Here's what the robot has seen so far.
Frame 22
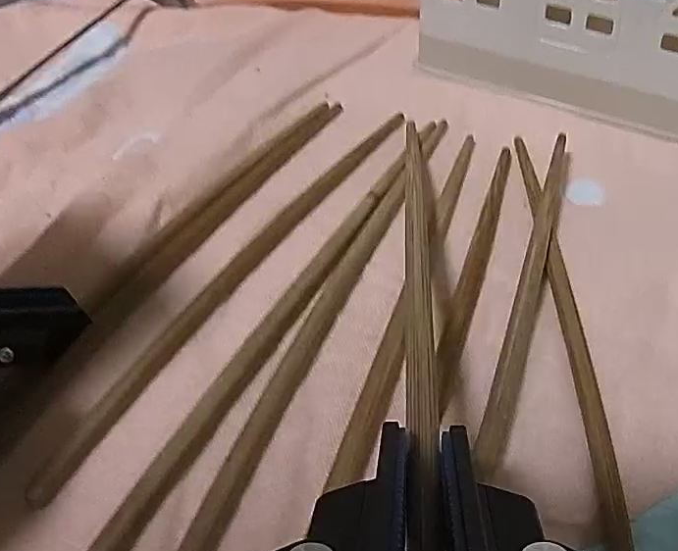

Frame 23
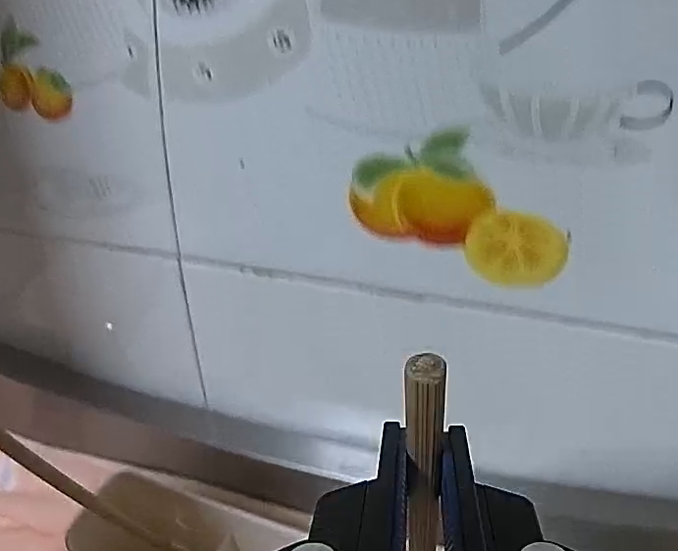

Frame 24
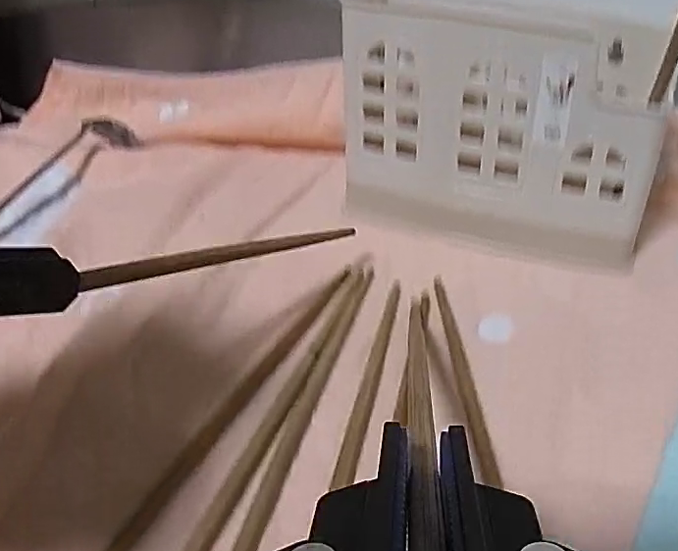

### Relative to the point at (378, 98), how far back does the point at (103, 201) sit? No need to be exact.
77 mm.

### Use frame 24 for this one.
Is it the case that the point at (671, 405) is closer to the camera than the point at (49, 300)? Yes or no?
No.

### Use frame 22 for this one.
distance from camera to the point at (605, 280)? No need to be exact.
208 mm.

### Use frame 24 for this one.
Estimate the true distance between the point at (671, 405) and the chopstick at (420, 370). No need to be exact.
123 mm.

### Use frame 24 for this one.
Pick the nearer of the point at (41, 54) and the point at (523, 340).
The point at (523, 340).

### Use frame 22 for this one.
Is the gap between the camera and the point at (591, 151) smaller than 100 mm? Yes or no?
No.

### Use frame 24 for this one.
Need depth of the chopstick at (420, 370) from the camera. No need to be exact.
279 mm.

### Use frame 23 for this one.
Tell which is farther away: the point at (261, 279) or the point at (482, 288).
The point at (261, 279).

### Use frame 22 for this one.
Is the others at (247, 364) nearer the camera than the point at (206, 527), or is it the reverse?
The point at (206, 527).

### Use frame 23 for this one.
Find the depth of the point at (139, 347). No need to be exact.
373 mm.

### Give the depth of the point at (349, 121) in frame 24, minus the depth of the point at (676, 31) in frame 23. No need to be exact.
176 mm.

